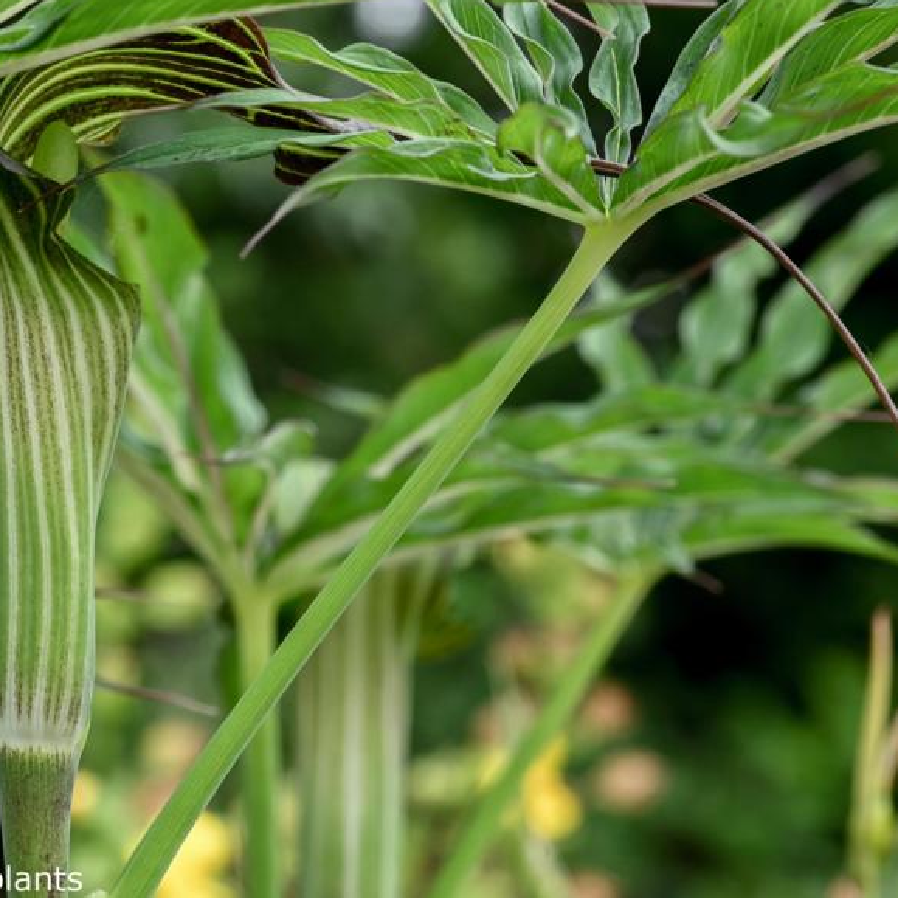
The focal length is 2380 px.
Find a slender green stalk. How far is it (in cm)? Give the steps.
Location: (870, 766)
Endpoints: (864, 897), (883, 608)
Apparent size = sqrt((883 - 864)^2 + (897 - 608)^2) = 290 px
Real size: about 7.6 cm
Depth = focal length * real size / apparent size = 2380 * 7.6 / 290 = 62.4 cm
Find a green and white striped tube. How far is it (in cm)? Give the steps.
Location: (58, 393)
Endpoints: (8, 858), (95, 51)
Apparent size = sqrt((95 - 8)^2 + (858 - 51)^2) = 812 px
Real size: about 13.9 cm
Depth = focal length * real size / apparent size = 2380 * 13.9 / 812 = 40.7 cm
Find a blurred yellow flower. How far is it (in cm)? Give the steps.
Location: (551, 796)
Endpoints: (548, 746), (554, 839)
Apparent size = sqrt((554 - 548)^2 + (839 - 746)^2) = 93 px
Real size: about 3.6 cm
Depth = focal length * real size / apparent size = 2380 * 3.6 / 93 = 92.1 cm
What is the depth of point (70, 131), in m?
0.421
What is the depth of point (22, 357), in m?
0.407
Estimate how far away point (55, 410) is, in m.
0.409
